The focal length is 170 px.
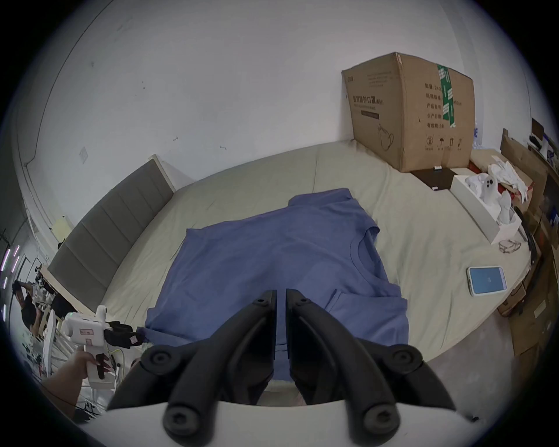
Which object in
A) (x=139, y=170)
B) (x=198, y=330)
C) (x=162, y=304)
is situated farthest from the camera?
(x=139, y=170)

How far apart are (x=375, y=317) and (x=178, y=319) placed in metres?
0.445

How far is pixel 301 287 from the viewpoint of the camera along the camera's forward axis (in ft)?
1.060

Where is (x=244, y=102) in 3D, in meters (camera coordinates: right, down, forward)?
(-0.222, -0.785, 0.869)

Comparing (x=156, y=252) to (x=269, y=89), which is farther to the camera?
(x=269, y=89)

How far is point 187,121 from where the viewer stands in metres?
0.917

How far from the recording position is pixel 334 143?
38.92 inches

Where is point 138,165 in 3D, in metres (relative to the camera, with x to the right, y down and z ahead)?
(-1.286, -0.534, 1.088)

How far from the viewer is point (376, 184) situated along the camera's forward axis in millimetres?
527

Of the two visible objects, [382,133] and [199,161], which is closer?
[382,133]

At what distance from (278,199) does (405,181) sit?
502 millimetres

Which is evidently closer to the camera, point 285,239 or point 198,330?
point 198,330

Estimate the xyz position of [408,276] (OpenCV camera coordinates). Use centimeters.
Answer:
(27.3, 11.2, 26.8)

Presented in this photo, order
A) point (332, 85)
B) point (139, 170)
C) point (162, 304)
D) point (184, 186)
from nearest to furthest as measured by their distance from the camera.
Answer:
point (162, 304)
point (332, 85)
point (139, 170)
point (184, 186)

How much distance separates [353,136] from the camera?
3.277ft

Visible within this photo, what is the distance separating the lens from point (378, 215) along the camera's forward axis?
0.416 m

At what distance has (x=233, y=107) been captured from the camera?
88.6 cm

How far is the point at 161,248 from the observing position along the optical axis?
60.5 centimetres

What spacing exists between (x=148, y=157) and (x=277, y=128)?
3.663 feet

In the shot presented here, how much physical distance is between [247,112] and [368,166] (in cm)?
81.4

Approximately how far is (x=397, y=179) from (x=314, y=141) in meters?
0.690

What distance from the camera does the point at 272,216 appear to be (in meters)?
0.534

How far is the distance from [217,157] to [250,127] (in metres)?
0.340
